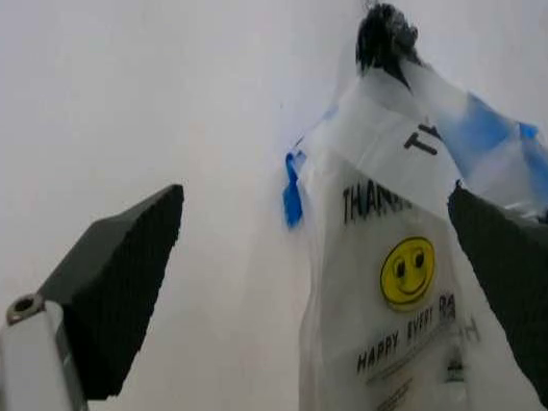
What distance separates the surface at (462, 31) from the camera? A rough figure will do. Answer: 47 cm from the camera.
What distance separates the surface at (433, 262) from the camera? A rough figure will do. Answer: 45 cm from the camera.
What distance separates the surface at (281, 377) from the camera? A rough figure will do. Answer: 45 cm from the camera.
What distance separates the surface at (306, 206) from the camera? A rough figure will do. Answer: 37 cm from the camera.
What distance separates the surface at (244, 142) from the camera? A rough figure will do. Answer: 42 cm from the camera.
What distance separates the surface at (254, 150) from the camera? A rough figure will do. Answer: 43 cm from the camera.
